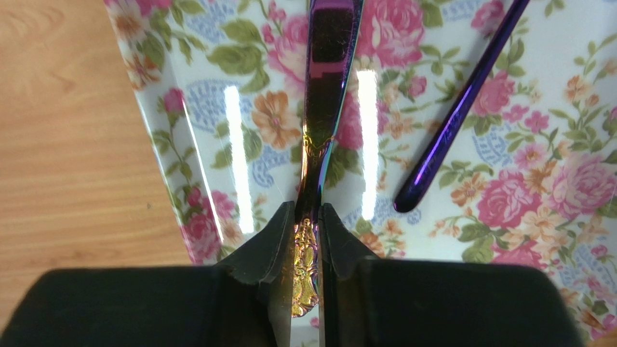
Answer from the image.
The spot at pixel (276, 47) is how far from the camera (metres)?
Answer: 0.125 m
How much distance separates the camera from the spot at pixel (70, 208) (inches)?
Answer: 6.4 in
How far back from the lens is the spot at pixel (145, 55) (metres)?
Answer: 0.119 m
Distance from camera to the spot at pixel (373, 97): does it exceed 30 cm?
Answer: no
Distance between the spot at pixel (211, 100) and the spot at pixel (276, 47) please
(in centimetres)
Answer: 3.6 cm
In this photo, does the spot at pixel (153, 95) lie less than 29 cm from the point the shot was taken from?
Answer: yes
